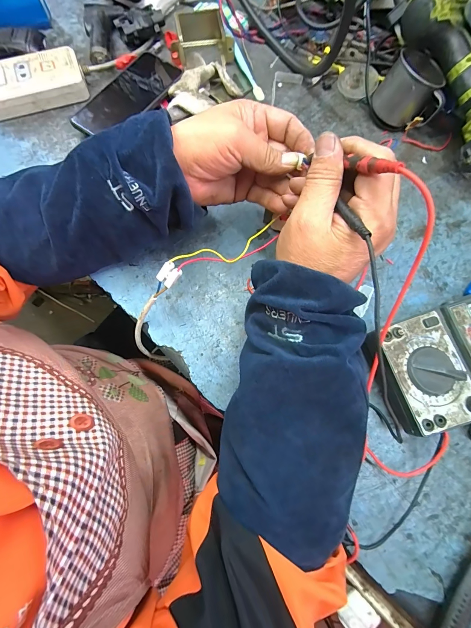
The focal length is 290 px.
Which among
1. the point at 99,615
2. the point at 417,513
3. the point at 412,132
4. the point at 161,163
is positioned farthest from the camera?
the point at 412,132

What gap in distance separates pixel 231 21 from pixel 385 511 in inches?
27.92

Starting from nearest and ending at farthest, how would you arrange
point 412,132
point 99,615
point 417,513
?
point 99,615, point 417,513, point 412,132

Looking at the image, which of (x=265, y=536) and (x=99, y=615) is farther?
(x=265, y=536)

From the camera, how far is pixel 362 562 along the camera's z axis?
272 mm

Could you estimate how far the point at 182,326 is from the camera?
332 mm

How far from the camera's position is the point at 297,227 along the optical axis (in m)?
0.210

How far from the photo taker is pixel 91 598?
0.560ft

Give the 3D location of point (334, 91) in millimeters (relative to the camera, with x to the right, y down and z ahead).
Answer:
(150, -335, 432)

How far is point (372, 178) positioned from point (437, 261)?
234 millimetres

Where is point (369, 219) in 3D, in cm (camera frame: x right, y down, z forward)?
(9.2, -6.5, 19.6)

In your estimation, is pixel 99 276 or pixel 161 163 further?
pixel 99 276

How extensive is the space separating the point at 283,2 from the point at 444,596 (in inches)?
29.45

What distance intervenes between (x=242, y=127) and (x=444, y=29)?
1.032 ft

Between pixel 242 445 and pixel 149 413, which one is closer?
pixel 242 445

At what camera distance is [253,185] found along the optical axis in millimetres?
299

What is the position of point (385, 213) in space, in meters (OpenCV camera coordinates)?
(0.102, -0.069, 0.195)

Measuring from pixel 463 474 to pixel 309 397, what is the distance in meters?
0.223

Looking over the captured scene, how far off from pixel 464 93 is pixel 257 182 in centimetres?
28.9

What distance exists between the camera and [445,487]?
0.293 meters

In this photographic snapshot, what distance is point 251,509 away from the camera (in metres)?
0.217

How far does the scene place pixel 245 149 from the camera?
0.812ft

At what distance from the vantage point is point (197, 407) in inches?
19.42
